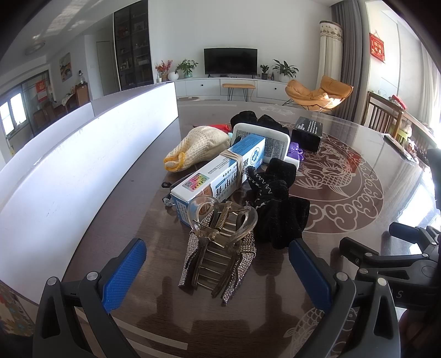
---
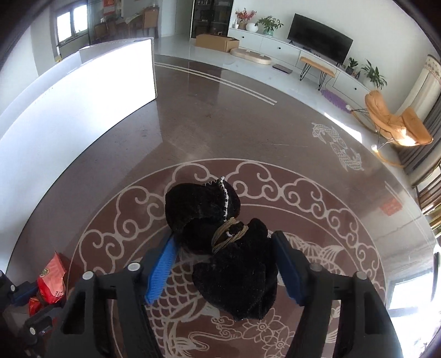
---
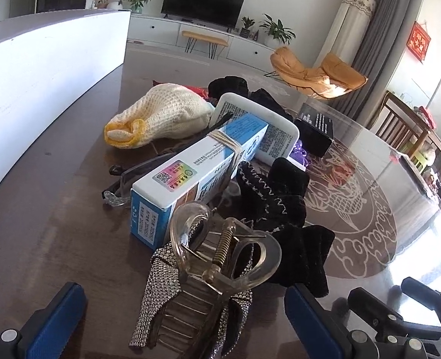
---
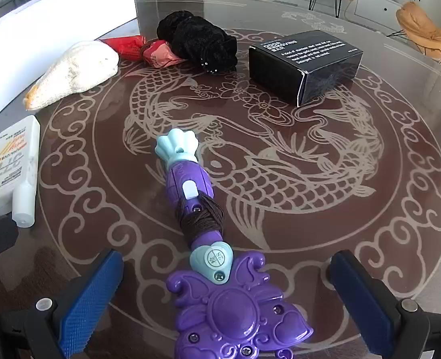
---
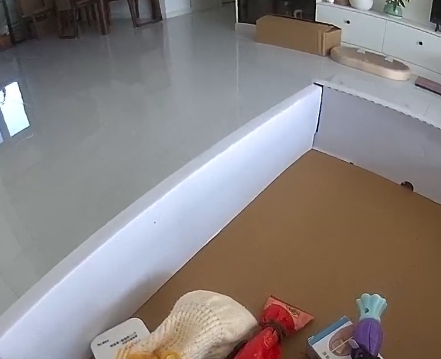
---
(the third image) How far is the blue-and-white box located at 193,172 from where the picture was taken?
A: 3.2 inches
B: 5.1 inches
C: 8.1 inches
B

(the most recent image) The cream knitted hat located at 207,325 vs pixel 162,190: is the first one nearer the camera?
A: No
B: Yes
B

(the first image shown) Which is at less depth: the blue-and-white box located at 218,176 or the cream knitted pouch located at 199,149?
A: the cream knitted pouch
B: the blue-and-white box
B

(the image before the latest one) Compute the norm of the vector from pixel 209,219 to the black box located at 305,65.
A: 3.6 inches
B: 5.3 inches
B

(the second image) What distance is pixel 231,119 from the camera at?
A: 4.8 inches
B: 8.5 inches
B

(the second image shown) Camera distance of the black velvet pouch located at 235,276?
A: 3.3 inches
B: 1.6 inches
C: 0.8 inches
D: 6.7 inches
A

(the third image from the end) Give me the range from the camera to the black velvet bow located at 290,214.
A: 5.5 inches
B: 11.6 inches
A

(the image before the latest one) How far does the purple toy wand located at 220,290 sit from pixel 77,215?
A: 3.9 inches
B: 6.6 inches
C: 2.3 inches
A

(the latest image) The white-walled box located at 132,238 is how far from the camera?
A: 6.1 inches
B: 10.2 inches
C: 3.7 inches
B

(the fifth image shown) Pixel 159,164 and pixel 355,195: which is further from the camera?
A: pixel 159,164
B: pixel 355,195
A

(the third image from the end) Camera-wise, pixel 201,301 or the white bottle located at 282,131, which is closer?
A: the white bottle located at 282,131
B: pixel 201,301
B

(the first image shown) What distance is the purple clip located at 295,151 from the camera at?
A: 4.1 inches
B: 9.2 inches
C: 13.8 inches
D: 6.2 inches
B

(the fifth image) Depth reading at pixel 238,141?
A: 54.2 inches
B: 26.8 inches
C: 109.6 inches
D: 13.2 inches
D

